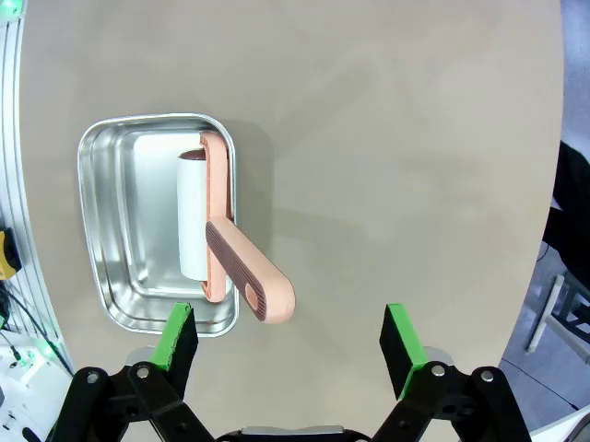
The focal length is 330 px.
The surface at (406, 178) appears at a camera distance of 29.5 cm.
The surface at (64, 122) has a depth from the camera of 25.7 cm.
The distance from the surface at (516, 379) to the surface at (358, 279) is 185.1 cm.
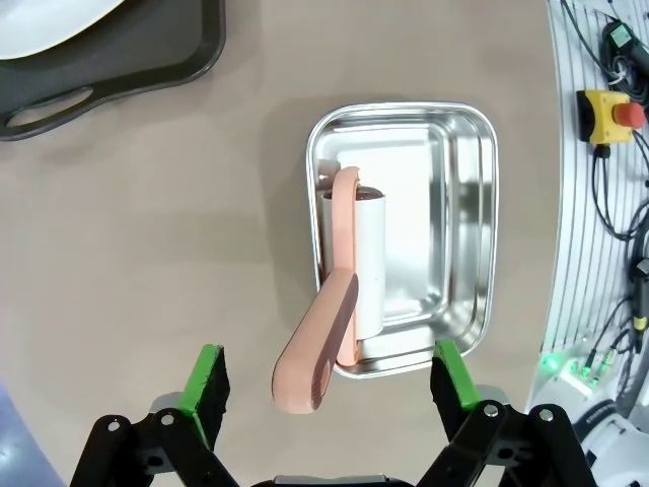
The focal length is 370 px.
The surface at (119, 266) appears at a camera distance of 25.8 cm.
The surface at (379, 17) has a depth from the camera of 23.5 cm.
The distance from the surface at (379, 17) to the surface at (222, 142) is 14.9 cm.
